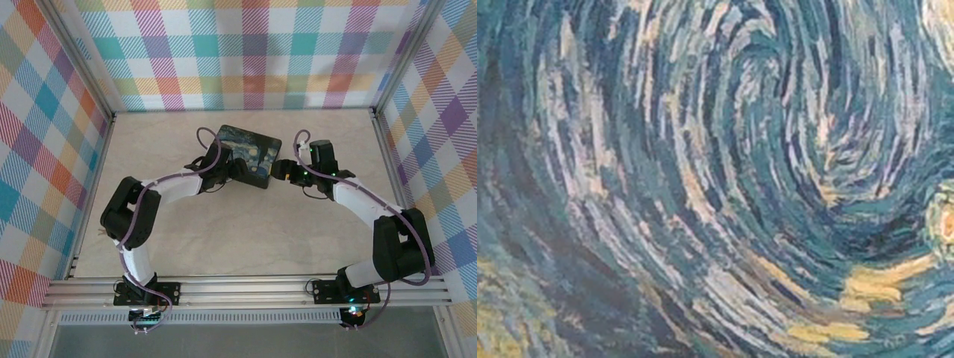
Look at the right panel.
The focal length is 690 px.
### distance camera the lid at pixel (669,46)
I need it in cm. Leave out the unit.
7.8

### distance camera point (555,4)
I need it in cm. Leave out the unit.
6.9

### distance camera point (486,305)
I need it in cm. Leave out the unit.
6.4

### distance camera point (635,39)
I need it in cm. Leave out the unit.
7.6

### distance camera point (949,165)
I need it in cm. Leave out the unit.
11.2

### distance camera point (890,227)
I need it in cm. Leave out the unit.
10.1

